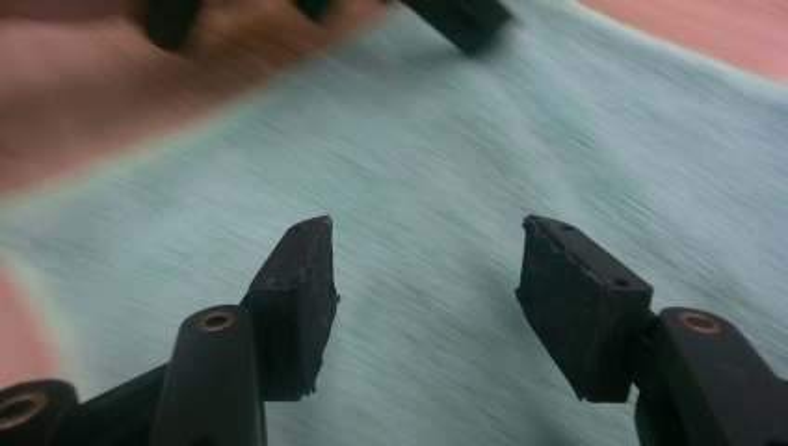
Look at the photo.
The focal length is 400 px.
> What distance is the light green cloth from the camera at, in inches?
around 6.0 inches
